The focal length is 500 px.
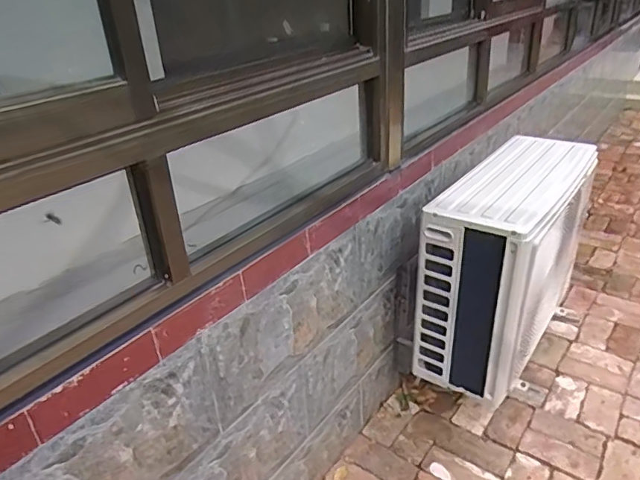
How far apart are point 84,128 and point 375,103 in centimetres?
88.5

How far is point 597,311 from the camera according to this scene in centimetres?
248.7

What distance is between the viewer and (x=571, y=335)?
7.501 feet

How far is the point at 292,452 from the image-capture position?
4.829 ft

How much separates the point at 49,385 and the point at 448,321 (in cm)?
110.9

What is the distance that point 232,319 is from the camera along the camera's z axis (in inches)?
43.44

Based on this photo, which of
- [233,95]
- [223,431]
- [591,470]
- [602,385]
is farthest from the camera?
[602,385]

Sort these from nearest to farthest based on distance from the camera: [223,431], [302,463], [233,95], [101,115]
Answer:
[101,115], [233,95], [223,431], [302,463]

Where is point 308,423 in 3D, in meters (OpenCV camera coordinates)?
(-0.034, 0.552, 1.505)

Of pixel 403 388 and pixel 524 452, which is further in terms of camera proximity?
pixel 403 388

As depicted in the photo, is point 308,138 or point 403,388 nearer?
point 308,138

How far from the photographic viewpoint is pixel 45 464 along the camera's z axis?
0.82m

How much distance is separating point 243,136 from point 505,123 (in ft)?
5.39

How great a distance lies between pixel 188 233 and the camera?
3.335ft

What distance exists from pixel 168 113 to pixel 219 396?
65.2cm

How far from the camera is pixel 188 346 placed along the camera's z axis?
1.01m

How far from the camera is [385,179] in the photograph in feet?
5.00

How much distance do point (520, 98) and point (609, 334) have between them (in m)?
1.18

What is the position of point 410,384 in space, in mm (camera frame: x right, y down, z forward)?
(364, 580, 2033)

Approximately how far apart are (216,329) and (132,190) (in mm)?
345

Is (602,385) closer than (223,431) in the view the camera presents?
No

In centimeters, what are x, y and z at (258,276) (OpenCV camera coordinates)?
(-14.3, 8.3, 115.1)

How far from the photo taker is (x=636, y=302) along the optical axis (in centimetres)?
249.3
